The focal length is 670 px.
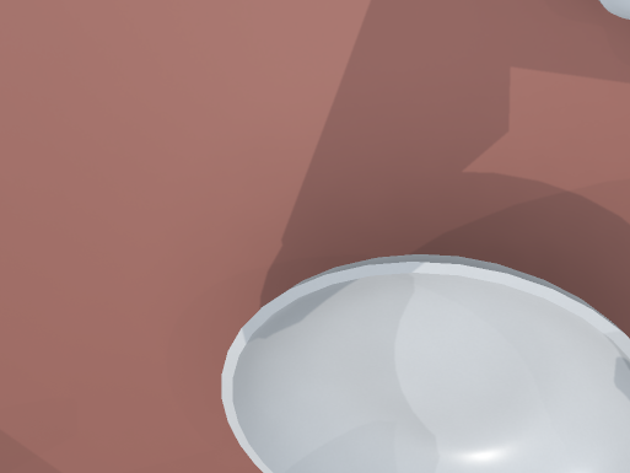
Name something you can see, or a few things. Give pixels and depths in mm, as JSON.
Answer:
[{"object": "bowl", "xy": [443, 398], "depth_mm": 193}]

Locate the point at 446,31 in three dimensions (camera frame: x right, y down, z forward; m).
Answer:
(0.026, -0.041, 0.133)

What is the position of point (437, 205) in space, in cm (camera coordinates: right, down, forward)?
(2.9, -0.7, 15.9)

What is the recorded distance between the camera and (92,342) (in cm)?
21.7

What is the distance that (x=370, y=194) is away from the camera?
6.33 inches

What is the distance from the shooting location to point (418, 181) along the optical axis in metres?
0.156

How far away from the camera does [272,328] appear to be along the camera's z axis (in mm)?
172

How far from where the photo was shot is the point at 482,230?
0.160 m

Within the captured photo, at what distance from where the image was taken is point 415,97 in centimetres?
14.3

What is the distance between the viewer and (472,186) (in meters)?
0.153

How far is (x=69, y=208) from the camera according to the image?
0.604 feet

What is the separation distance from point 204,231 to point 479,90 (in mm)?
81
